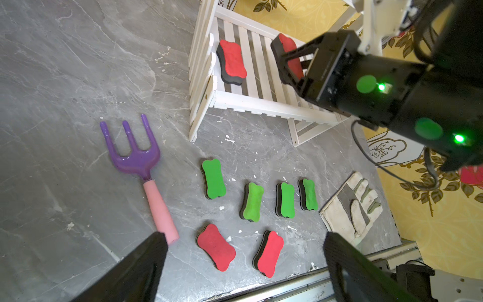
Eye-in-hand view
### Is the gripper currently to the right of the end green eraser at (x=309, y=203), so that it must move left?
no

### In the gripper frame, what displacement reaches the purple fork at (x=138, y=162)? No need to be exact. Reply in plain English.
In the end effector's own frame, reaching the purple fork at (x=138, y=162) takes a move of 0.18 m to the left, 0.07 m down and 0.19 m forward.

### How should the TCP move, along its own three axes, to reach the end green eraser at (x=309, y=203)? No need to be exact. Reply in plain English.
The gripper should go 0.16 m to the right, 0.21 m down and 0.24 m forward.

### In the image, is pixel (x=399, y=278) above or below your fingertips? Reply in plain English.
Pixel (x=399, y=278) appears below the fingertips in the image.

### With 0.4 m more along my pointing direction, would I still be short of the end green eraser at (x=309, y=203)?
no

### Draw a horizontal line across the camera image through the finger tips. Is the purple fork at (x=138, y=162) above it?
Yes.

